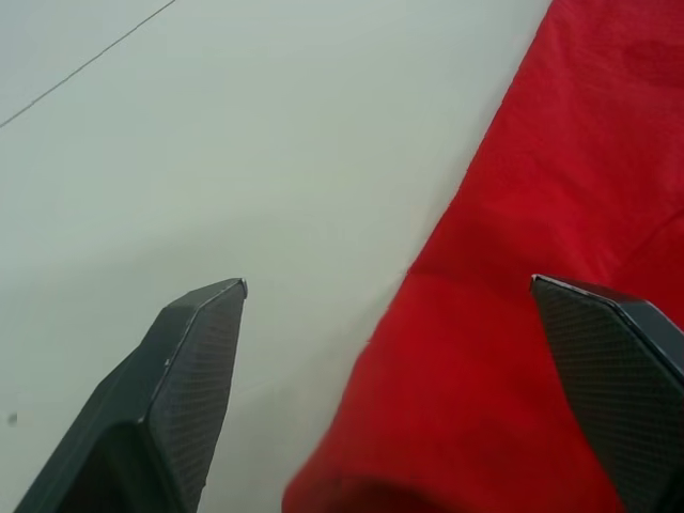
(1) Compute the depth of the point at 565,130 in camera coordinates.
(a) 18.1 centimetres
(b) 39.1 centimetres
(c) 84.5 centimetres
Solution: a
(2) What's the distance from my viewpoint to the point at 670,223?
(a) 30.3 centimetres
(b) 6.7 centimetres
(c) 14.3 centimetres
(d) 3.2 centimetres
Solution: c
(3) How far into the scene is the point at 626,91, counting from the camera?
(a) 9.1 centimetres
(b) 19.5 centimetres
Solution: b
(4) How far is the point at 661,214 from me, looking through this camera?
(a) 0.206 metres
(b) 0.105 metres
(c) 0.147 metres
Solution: c
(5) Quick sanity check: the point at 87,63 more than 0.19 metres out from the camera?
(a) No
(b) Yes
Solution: b
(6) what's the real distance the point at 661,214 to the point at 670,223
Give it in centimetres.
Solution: 0.5 centimetres
